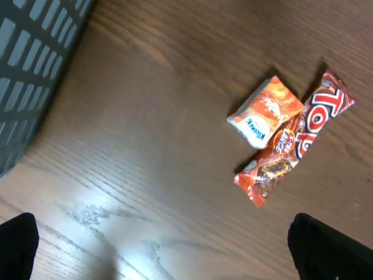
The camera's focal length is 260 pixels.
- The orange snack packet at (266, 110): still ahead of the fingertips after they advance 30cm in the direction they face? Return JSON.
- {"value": false}
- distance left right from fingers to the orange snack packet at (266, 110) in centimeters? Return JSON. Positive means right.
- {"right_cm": 11.9}
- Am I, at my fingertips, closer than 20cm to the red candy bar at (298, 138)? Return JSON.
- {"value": false}
